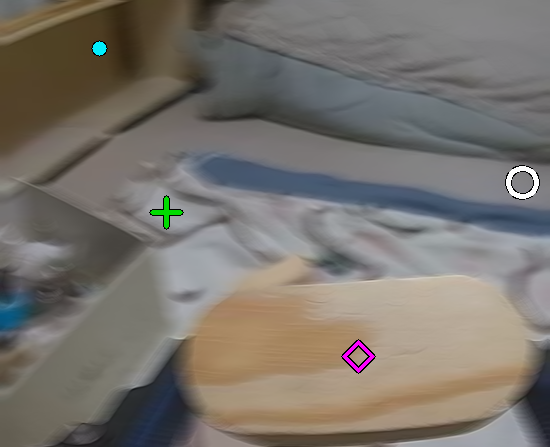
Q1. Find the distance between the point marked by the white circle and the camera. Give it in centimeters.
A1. Roughly 60.8 centimeters

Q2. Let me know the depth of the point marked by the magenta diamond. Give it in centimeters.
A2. Roughly 9.2 centimeters

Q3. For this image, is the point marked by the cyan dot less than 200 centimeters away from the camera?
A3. Yes

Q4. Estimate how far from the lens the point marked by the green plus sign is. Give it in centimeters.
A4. Roughly 59.4 centimeters

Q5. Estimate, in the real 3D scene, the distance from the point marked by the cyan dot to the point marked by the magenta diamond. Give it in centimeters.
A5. Roughly 119.0 centimeters

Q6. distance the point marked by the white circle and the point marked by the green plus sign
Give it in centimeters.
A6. Roughly 55.2 centimeters

